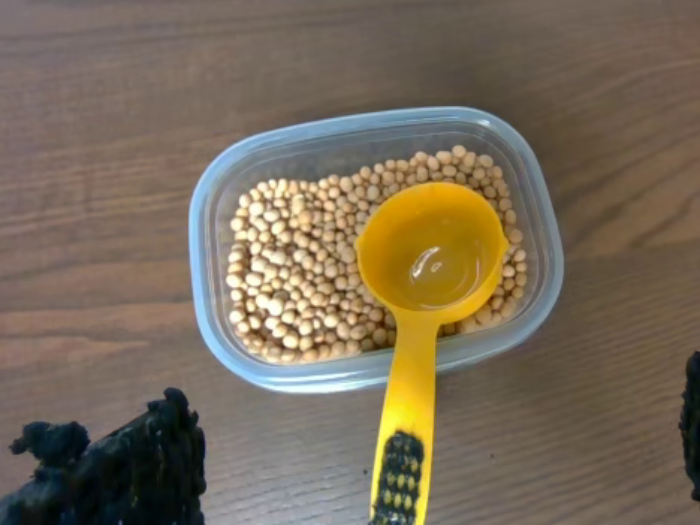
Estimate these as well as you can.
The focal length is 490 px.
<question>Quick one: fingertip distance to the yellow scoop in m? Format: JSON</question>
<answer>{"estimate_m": 0.147}</answer>
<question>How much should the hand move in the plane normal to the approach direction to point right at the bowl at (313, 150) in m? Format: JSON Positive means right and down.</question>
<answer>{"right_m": -0.054, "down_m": -0.020}</answer>
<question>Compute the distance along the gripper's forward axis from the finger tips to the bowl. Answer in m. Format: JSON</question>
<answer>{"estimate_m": 0.159}</answer>
